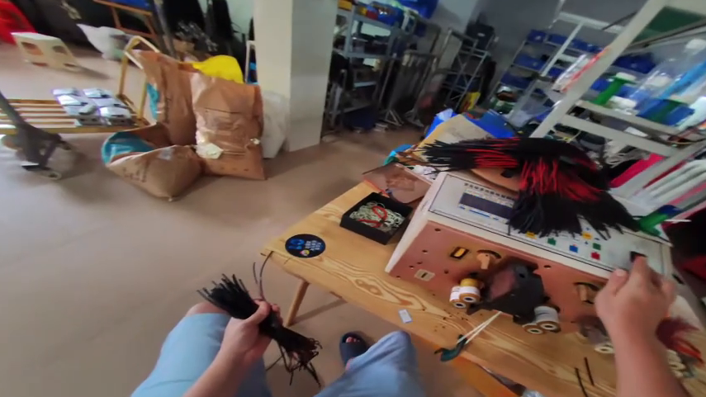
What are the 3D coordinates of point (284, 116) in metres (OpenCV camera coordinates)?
(-0.544, -0.880, 2.355)

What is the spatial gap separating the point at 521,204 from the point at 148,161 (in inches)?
82.61

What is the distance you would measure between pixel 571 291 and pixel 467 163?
1.224ft

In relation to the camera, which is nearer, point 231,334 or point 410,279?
point 231,334

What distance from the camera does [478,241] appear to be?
0.416m

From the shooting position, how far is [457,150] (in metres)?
0.544

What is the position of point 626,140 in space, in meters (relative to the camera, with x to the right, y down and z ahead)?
(0.742, -0.209, 0.655)

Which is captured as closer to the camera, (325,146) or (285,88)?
(285,88)

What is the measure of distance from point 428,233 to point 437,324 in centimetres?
29.7

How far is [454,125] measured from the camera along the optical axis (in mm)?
1121

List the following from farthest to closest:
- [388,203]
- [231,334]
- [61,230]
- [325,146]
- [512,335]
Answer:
1. [325,146]
2. [61,230]
3. [388,203]
4. [512,335]
5. [231,334]

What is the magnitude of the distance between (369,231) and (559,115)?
66.7 cm

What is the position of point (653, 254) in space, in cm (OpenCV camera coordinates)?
(55.1, 13.3, 40.3)

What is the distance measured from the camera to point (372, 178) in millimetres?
1023

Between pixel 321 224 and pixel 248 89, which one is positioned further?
pixel 248 89

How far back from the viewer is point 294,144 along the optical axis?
2636 millimetres

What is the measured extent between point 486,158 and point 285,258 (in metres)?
0.529

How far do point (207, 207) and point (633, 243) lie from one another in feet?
6.352

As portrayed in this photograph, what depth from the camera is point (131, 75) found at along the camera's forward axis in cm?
243.8

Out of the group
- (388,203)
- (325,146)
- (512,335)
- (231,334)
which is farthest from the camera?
(325,146)

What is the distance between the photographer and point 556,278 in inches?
15.69

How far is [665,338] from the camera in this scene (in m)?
0.543

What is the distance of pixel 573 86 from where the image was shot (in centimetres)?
64.0
